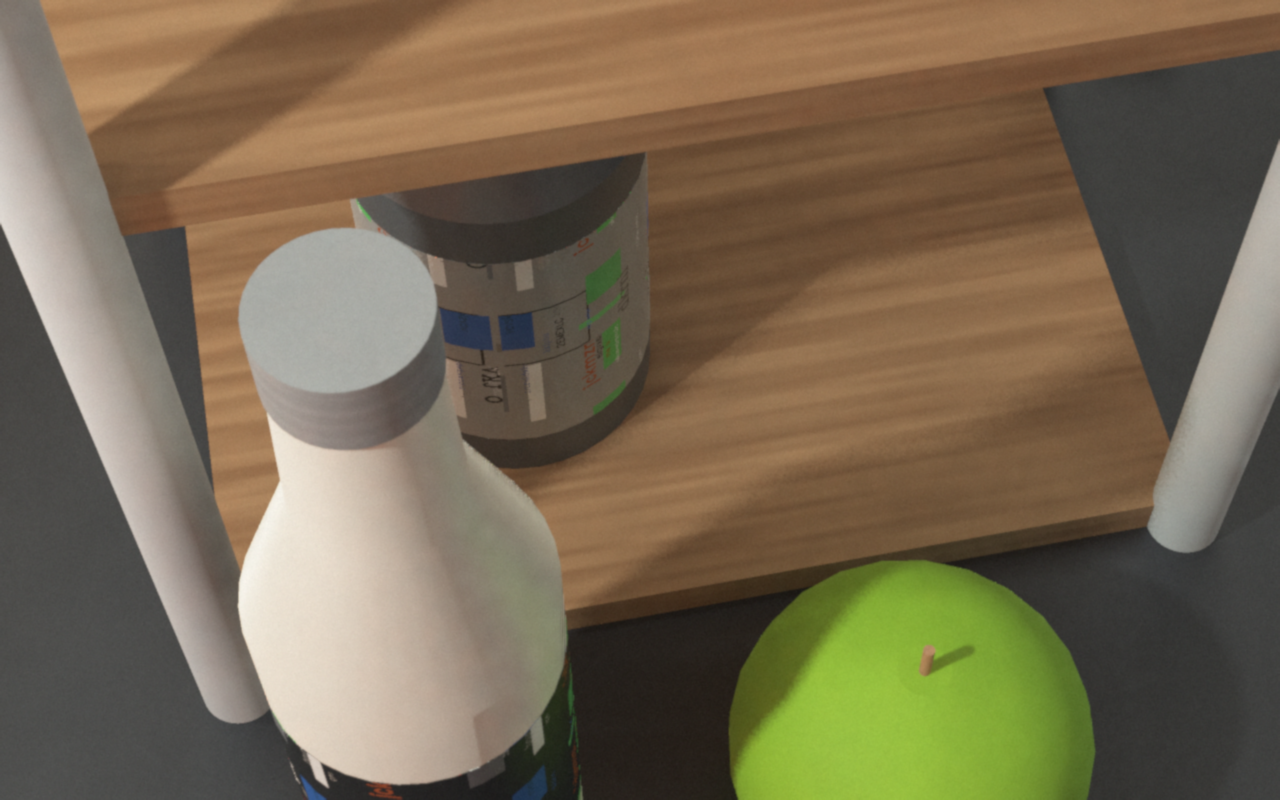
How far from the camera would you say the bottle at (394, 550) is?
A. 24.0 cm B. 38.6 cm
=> B
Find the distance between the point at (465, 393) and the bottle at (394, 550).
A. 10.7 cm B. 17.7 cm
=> B
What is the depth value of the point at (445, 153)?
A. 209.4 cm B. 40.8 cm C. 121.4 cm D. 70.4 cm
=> B
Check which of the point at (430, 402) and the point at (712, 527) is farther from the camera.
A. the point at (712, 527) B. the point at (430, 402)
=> A
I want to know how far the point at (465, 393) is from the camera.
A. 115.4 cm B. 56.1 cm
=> B
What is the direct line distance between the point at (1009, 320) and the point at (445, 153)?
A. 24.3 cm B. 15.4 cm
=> A
